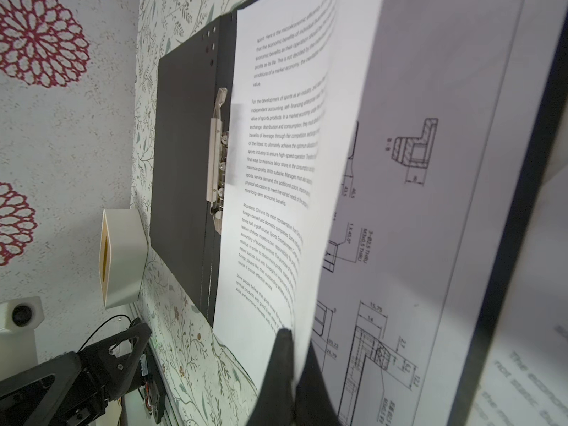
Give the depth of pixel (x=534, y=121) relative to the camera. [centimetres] Pixel (x=534, y=121) sits about 7.8 centimetres away.
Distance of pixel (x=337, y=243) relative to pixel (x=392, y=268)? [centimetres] The distance is about 3.4 centimetres.
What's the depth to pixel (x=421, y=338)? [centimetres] Pixel (x=421, y=338) sits about 10.9 centimetres away.
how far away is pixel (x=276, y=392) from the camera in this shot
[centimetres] 6.4 centimetres from the camera.
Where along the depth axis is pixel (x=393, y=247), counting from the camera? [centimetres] I'd say 11.7 centimetres.
